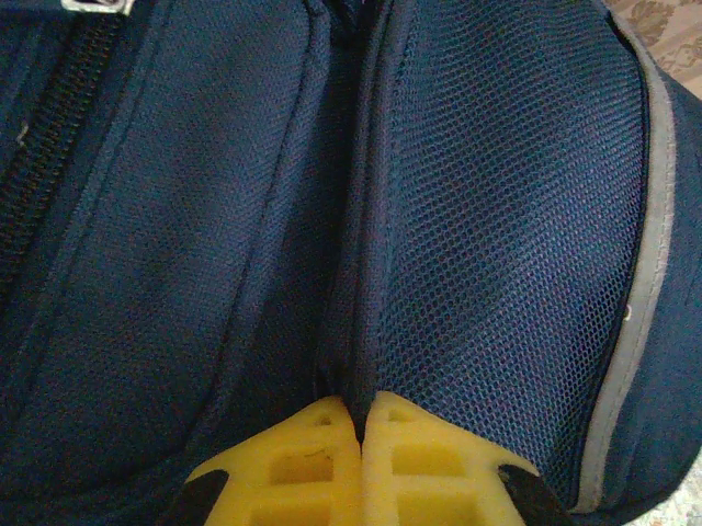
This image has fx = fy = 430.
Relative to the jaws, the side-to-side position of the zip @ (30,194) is 7 centimeters to the left.
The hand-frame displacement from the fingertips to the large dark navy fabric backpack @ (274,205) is 2 centimeters to the left, 4 centimeters up and 2 centimeters forward.
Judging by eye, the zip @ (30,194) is 9 centimeters from the camera.
